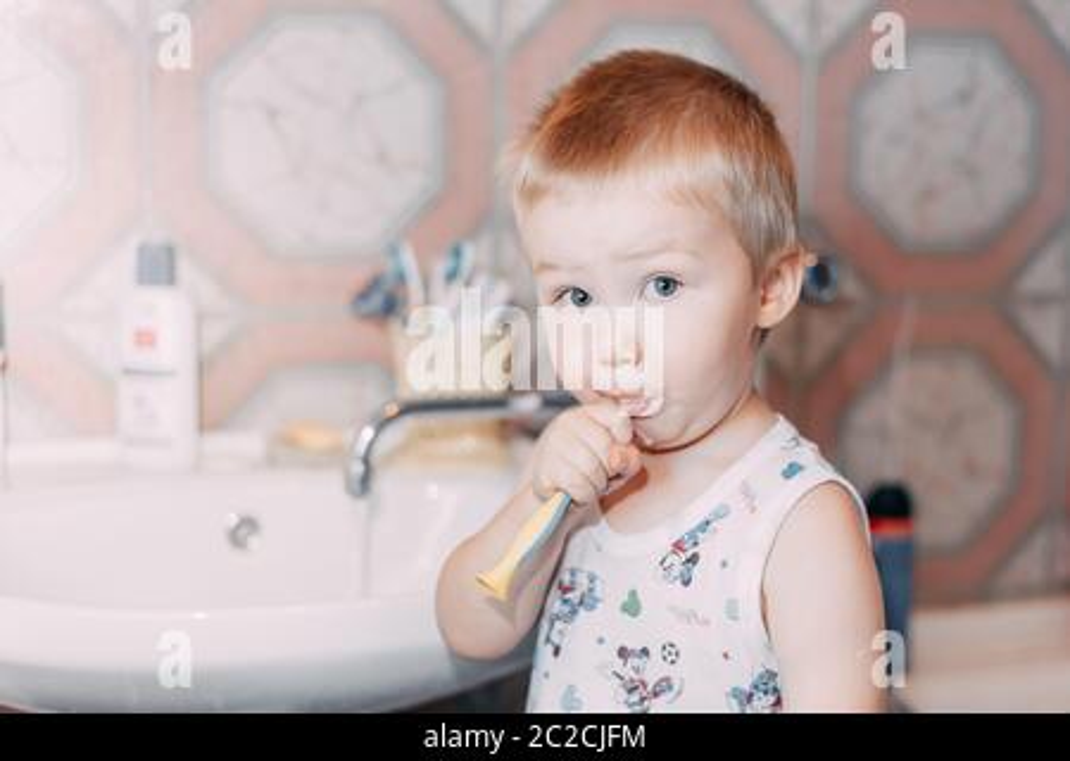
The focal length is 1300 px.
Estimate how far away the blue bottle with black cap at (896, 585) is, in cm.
110.6
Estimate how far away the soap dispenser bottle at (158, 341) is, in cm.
93.8
